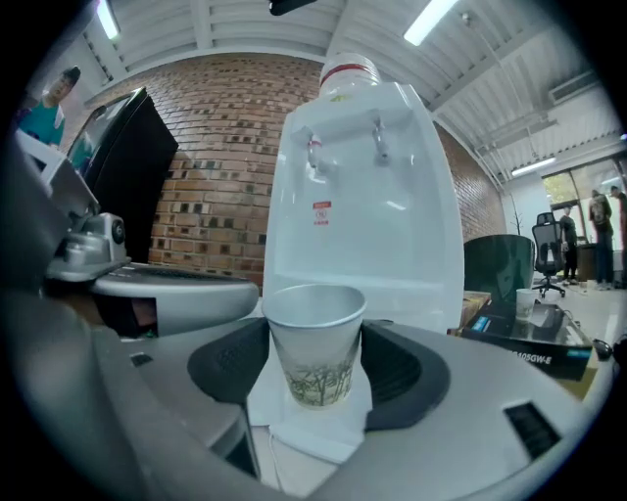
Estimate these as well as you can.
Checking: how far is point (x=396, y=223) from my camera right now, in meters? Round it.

Close to 0.19 meters.

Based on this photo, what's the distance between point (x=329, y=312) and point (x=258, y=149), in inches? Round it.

Estimated: 33 inches.

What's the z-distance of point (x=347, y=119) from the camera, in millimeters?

It's about 214 millimeters away.

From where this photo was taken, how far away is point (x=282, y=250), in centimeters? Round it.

Approximately 24 centimeters.

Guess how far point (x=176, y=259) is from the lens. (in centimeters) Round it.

About 52 centimeters.

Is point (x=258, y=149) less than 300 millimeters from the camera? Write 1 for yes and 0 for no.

0

